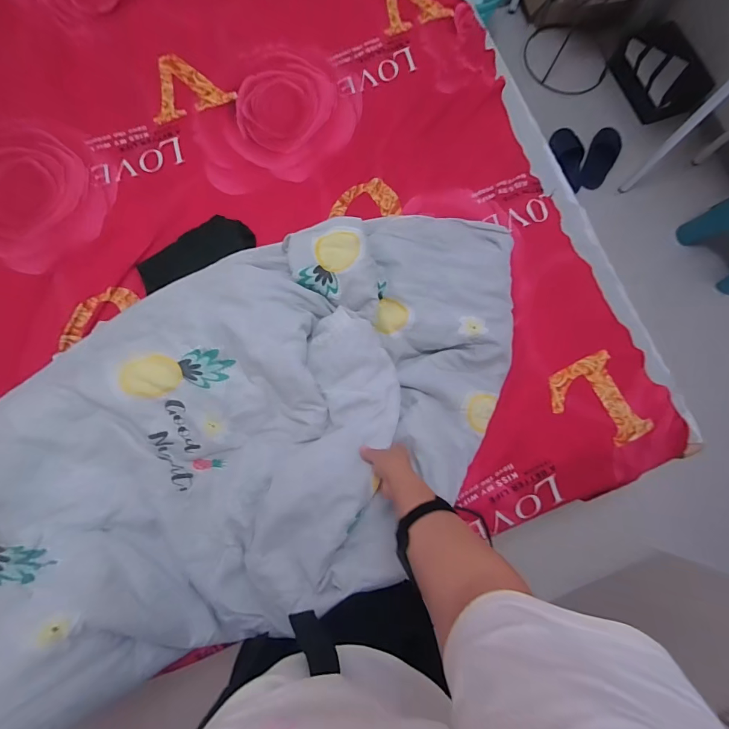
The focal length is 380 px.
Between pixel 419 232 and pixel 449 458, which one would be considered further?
pixel 419 232

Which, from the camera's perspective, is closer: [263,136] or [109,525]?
[109,525]

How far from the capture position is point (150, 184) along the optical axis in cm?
82.3

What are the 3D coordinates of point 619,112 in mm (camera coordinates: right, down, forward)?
(998, -989, 1471)

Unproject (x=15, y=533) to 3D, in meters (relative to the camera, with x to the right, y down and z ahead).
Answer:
(-0.512, 0.248, 0.550)

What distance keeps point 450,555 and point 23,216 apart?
3.403 feet

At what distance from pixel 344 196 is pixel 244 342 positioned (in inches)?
16.48

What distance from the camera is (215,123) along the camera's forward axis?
851 mm

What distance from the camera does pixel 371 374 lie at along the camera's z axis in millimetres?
661

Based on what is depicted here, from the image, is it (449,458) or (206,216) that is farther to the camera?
(206,216)

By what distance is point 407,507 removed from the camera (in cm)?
46.2

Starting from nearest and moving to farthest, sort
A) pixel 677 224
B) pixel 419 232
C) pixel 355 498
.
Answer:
pixel 355 498
pixel 419 232
pixel 677 224

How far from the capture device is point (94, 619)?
0.519 metres

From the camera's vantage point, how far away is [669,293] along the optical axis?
144.5cm

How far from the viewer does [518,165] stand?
85.6cm

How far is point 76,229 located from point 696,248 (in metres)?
1.874

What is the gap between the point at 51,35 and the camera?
0.887m

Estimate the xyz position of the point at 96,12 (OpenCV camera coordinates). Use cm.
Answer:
(-63.5, -83.4, 88.8)

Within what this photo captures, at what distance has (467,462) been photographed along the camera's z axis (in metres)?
0.704

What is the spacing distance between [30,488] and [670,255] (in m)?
1.937

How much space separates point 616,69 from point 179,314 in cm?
187.6

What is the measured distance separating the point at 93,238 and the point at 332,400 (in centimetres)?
63.5

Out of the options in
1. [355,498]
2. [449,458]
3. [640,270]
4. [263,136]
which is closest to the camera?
[355,498]
